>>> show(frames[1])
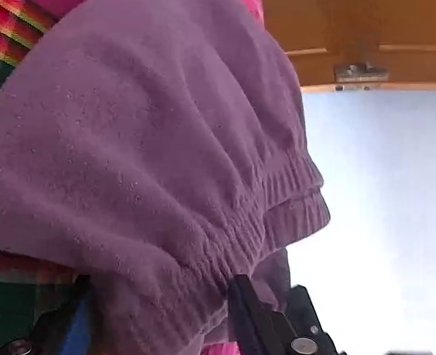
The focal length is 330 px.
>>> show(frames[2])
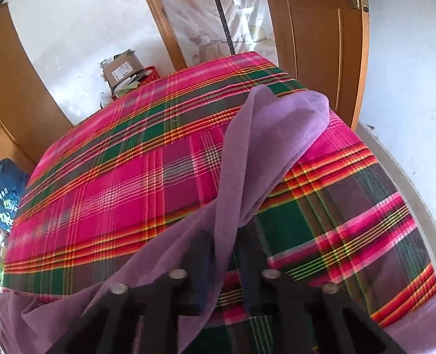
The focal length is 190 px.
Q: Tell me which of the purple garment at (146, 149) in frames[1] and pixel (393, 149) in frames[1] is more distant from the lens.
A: pixel (393, 149) in frames[1]
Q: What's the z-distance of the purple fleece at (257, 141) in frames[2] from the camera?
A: 150 mm
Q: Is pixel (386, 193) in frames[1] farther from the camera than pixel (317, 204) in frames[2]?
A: yes
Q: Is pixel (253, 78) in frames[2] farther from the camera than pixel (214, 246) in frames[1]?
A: yes
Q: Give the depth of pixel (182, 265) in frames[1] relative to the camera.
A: 121 mm
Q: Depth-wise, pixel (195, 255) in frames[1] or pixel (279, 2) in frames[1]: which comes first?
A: pixel (195, 255) in frames[1]
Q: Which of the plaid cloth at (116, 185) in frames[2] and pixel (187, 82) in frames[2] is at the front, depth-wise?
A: the plaid cloth at (116, 185) in frames[2]
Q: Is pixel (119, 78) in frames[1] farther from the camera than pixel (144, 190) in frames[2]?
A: no
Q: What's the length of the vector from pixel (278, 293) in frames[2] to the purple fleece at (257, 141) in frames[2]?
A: 116 mm
